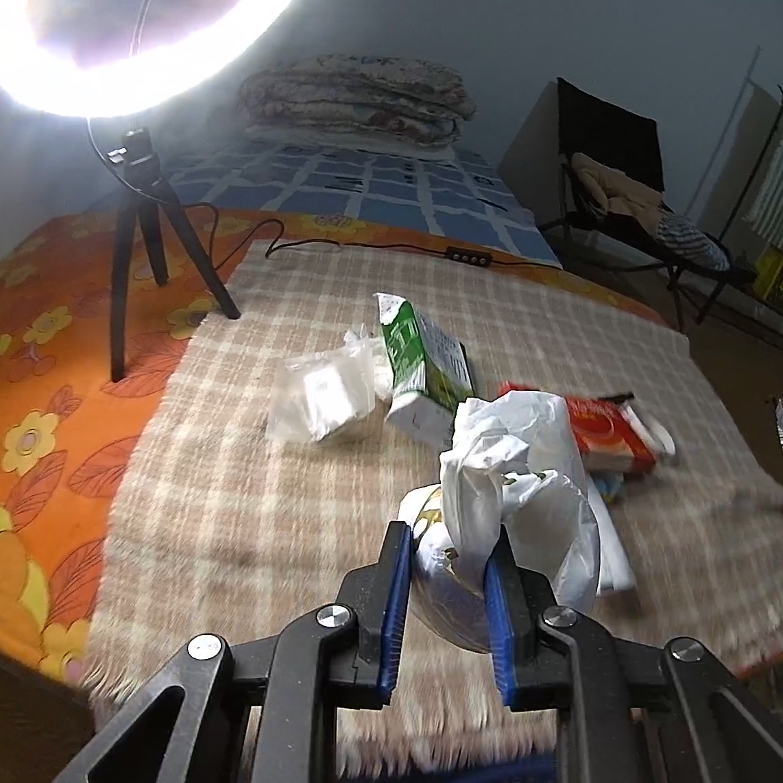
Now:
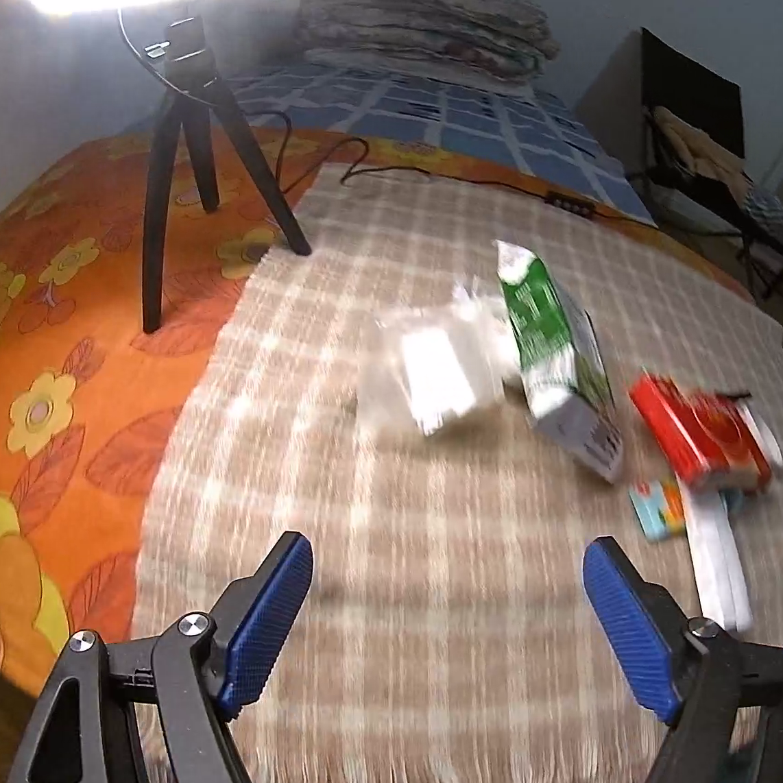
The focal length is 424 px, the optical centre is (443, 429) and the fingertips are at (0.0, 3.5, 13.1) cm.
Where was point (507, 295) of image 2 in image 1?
[385, 334]
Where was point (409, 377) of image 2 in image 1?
[308, 403]
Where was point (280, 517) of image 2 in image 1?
[210, 506]
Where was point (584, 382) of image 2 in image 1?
[439, 389]
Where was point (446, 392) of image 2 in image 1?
[332, 409]
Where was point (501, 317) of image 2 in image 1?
[382, 353]
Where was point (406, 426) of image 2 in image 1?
[305, 439]
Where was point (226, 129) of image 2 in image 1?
[171, 220]
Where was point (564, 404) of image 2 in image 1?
[412, 403]
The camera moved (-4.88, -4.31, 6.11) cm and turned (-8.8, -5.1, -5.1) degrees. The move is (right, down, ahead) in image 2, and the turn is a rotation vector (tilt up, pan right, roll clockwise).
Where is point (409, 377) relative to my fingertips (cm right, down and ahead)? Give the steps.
In image 1: (308, 403)
Lens distortion: too large to triangulate
Depth ≈ 24.5 cm
Right of the camera = (x - centre x) * depth / focal length = (409 - 443) * 24.5 / 424 = -2.0 cm
Down from the camera = (y - centre y) * depth / focal length = (377 - 429) * 24.5 / 424 = -3.0 cm
Offset = (right, down, depth) - fingertips = (-2.0, -3.0, 24.5) - (0.0, 3.5, 13.1) = (-2.0, -6.5, 11.4) cm
Between the fingers? no
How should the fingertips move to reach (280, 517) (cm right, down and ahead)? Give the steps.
In image 1: (210, 506)
Lens distortion: noticeable, but triangulation still works here
Corrected for the turn = (210, 506) rotated by (8.8, 5.1, 5.1) degrees = (257, 420)
Shift in y = 420 - 517 = -97 px
Pixels from centre = 420 - 429 = -9 px
Depth = (focal length * move down - pixels from centre * move ahead) / shift = (424 * (-4.31) - (-9) * 6.11) / (-97) = (-1827.44 - (-54.99)) / (-97) = -1772.45 / (-97) = 18.3 cm
Right of the camera ≈ -7.6 cm
Down from the camera ≈ 4.1 cm
Offset = (right, down, depth) - fingertips = (-7.6, 4.1, 18.3) - (0.0, 3.5, 13.1) = (-7.6, 0.6, 5.2) cm
Between the fingers? no
